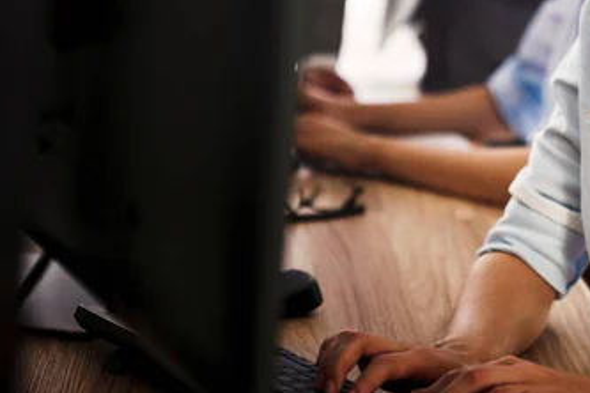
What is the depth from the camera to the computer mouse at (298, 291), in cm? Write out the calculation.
Edge pixels: (298, 269), (298, 319)
Physical size across the view ≈ 4.8 cm
Apparent size = 319 - 269 = 50 px
Focal length ≈ 1210 px
Depth = focal length · physical size / apparent size = 1210 · 4.8 / 50 = 116.2 cm
